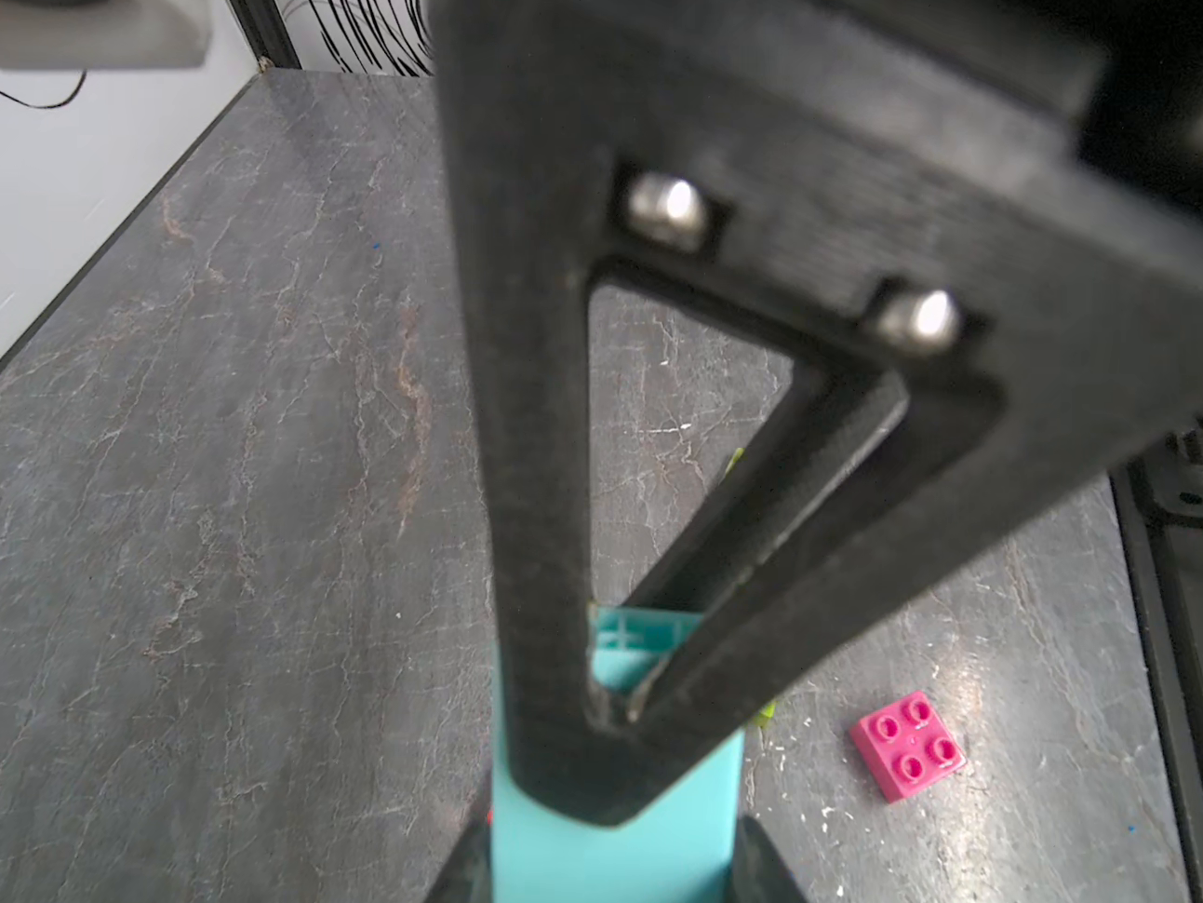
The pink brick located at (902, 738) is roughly 4 cm across.
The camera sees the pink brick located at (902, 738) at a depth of 26 cm.
